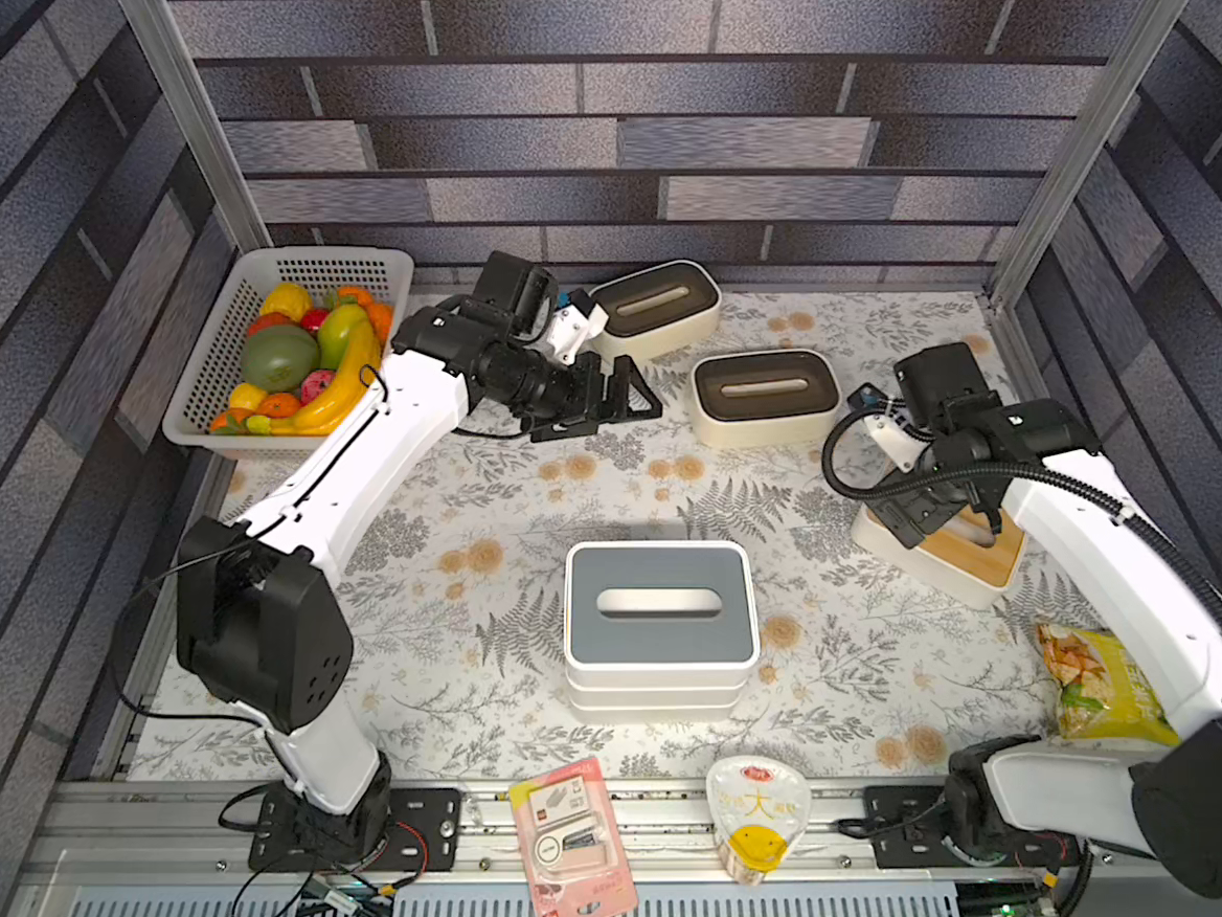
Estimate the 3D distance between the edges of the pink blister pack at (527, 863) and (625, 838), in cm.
9.7
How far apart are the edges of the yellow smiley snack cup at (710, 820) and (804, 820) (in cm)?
8.3
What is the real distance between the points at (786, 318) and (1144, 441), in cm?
49.1
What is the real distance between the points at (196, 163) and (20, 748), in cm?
72.0
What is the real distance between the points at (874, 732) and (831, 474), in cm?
34.1
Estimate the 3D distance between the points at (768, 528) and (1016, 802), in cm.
39.7
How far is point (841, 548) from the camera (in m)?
0.948
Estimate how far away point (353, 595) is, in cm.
91.5
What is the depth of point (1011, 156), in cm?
109.5
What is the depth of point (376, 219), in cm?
116.8
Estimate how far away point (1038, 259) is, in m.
1.195
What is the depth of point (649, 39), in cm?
96.3
